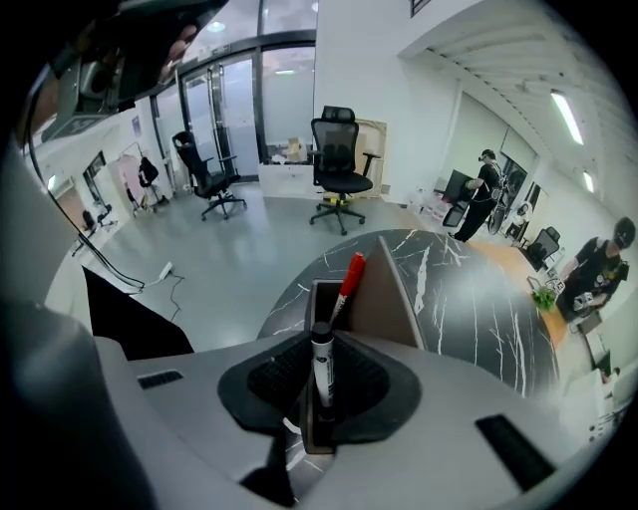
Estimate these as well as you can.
Of pixel column 287, row 269 and pixel column 410, row 173, the one sitting further away is pixel column 410, row 173.
From where the picture was taken, pixel column 278, row 204 is about 7.6 ft away.
The Euclidean distance from pixel column 214, row 295 to pixel column 278, row 204 measures 5.5 ft.
Measured point to point, pixel column 410, row 173 and pixel column 287, row 269 are 9.8 ft apart.
